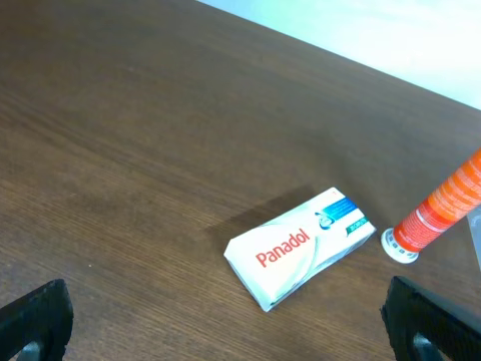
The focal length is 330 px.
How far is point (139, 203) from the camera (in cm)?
26.7
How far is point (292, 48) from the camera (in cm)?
53.6
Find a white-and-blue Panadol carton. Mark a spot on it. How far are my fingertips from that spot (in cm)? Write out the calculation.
Where the fingertips would meet: pixel (227, 296), depth ≈ 9.5 cm
White-and-blue Panadol carton: pixel (278, 255), depth ≈ 23.0 cm
Ahead = object depth - fingertip depth = 23.0 - 9.5 = 13.5 cm
Right of the fingertips ≈ 3.4 cm
Down from the fingertips ≈ 1.9 cm
Total distance = √(ahead² + right² + down²) = √(13.5² + 3.4² + 1.9²) = 14.1 cm
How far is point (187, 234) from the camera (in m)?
0.258
